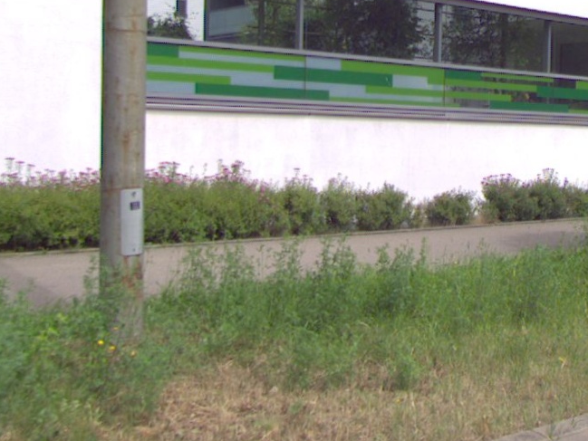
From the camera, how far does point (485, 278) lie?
26.0 ft

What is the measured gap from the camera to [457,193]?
14.2 metres

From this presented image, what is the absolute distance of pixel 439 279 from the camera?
833 cm

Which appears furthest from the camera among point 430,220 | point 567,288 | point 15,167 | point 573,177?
point 573,177

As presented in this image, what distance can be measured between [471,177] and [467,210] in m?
2.25

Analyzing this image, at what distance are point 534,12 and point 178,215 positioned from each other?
9017 mm

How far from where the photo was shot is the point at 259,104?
13.7 m

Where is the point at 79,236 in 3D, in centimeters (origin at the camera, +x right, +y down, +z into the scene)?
(-244, 16, 1073)

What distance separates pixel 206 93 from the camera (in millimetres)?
13195

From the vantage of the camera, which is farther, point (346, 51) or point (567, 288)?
point (346, 51)

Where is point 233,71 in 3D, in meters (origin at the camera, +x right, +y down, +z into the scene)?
(-0.89, -2.13, 13.44)

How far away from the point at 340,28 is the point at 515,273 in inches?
393

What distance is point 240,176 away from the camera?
1308 centimetres

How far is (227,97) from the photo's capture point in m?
13.4

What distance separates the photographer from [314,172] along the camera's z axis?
46.9 feet

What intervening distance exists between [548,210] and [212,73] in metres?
6.21

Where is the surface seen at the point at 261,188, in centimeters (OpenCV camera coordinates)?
(-41, -43, 1223)

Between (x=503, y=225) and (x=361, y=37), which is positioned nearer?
(x=503, y=225)

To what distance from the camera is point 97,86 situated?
12220 mm

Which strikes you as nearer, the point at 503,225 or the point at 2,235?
the point at 2,235

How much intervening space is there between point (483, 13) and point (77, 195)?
1039 centimetres

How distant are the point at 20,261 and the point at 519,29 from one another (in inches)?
477

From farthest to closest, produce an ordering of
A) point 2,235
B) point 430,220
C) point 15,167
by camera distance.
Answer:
1. point 430,220
2. point 15,167
3. point 2,235
